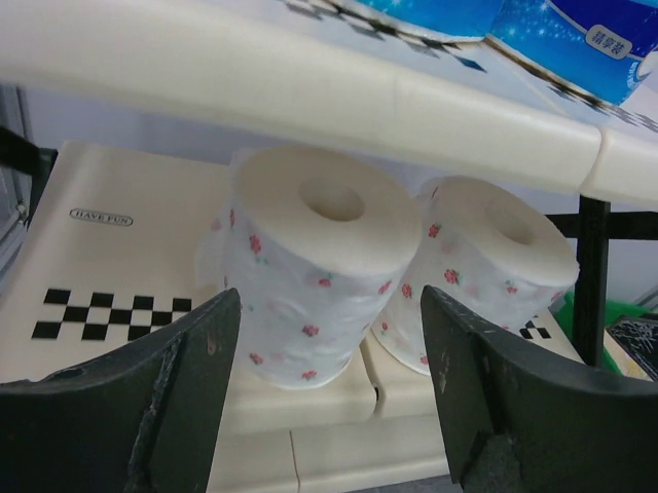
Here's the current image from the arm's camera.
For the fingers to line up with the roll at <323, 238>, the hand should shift 0.4 cm to the left.
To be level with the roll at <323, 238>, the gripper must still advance 4.7 cm.
